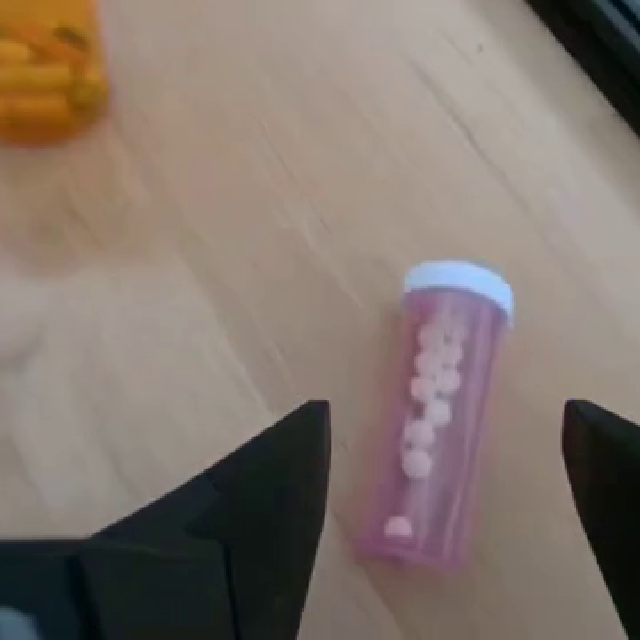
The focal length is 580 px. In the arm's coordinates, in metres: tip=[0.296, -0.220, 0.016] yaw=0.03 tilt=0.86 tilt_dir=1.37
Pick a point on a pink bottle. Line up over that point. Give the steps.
Pink bottle: pixel (432, 436)
Where the gripper would land: (406, 454)
Error right in the picture ~ 0.006 m
Error up in the picture ~ 0.005 m
Picture right, in the arm's axes = (cos(yaw), sin(yaw)) = (cos(0.03), sin(0.03)) = (1.000, 0.030)
Picture up, in the arm's axes = (-sin(yaw), cos(yaw)) = (-0.030, 1.000)
Move = error right * picture right + error up * picture up = 0.006 * (1.000, 0.030) + 0.005 * (-0.030, 1.000) = (0.006, 0.005) m
Target = tip + move = (0.296, -0.220) + (0.006, 0.005) = (0.302, -0.215) m
Length of the move = sqrt(0.006**2 + 0.005**2) = 0.008 m
Already lined up (within 0.02 m)? 0.008 < 0.02, so yes
